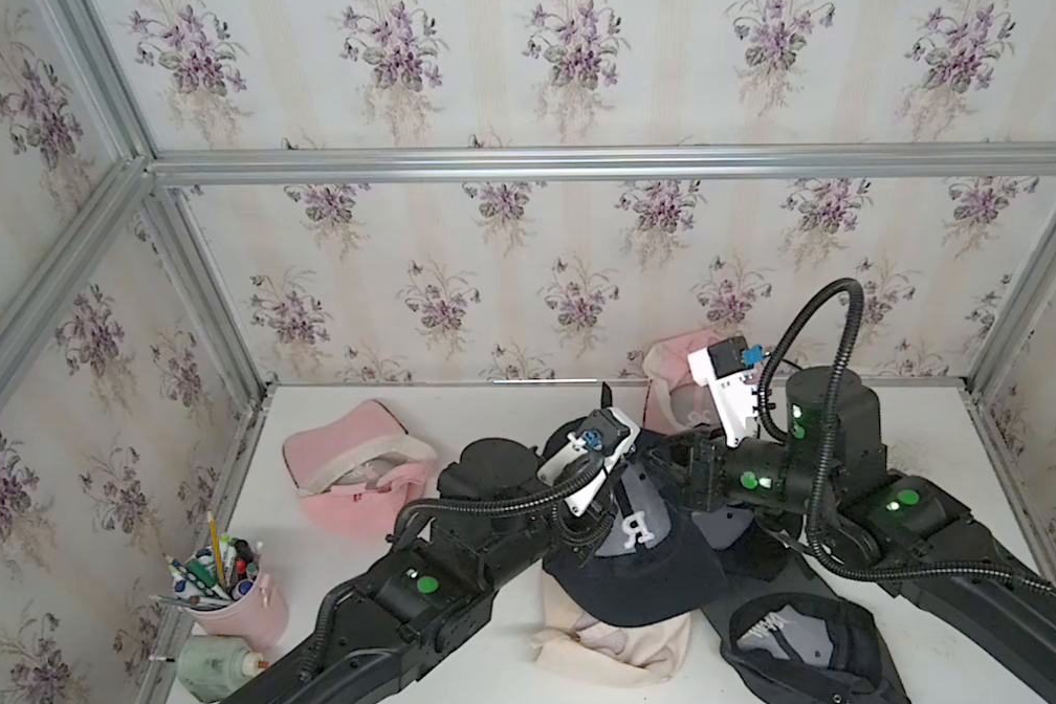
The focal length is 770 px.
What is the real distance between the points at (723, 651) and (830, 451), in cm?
41.3
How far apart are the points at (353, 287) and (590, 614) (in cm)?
62.6
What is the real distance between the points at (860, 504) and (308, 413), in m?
0.912
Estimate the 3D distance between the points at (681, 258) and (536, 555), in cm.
64.6
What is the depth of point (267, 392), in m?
1.257
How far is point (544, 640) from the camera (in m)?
0.866
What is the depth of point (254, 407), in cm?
127.1
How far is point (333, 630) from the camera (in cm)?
51.0
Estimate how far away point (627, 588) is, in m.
0.832
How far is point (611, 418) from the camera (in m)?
0.616
